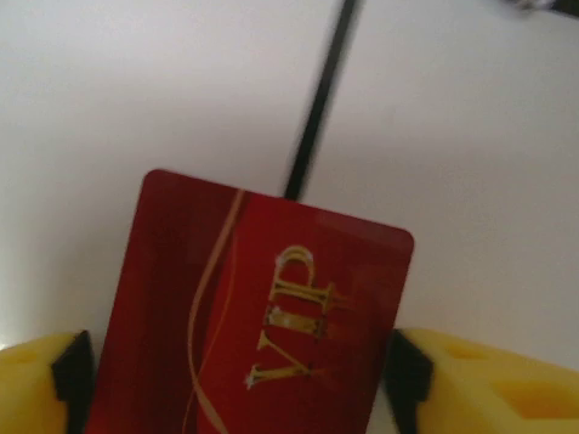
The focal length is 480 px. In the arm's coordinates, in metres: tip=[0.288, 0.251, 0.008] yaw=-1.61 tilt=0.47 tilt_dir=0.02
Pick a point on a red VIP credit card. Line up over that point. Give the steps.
Red VIP credit card: pixel (256, 302)
Where the gripper would land: (240, 356)
Gap right in the image ≈ 0.004 m
Gap up in the image ≈ 0.011 m
Image right, in the arm's axes = (cos(yaw), sin(yaw)) = (cos(-1.61), sin(-1.61)) = (-0.039, -0.999)
Image up, in the arm's axes = (-sin(yaw), cos(yaw)) = (0.999, -0.039)
Move = gap right × image right + gap up × image up = 0.004 × (-0.039, -0.999) + 0.011 × (0.999, -0.039) = (0.011, -0.004) m
New position = tip + move = (0.288, 0.251) + (0.011, -0.004) = (0.299, 0.247) m
Length of the move = √(0.011² + (-0.004)²) = 0.012 m
Already lined up (within 0.02 m)? 0.012 < 0.02, so yes
